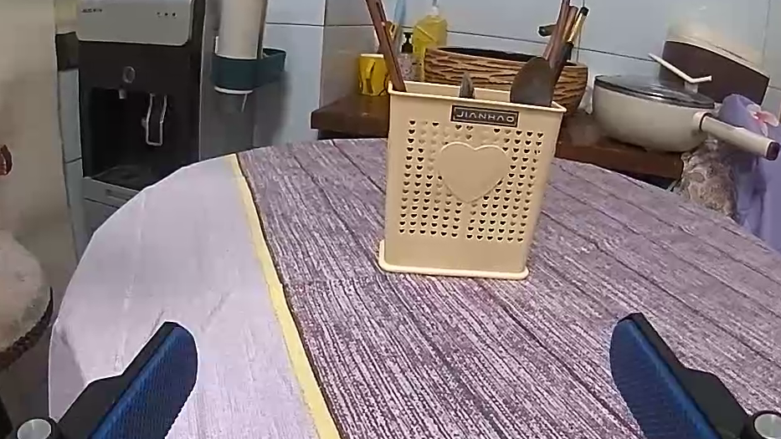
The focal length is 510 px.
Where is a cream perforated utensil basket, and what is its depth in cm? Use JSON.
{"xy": [468, 191], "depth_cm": 41.5}
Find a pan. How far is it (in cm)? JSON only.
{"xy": [652, 112], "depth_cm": 93.4}
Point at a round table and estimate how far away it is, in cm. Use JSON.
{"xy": [526, 409], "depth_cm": 28.1}
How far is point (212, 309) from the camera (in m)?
0.349
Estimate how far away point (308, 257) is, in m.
0.445
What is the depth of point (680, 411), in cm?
7.4
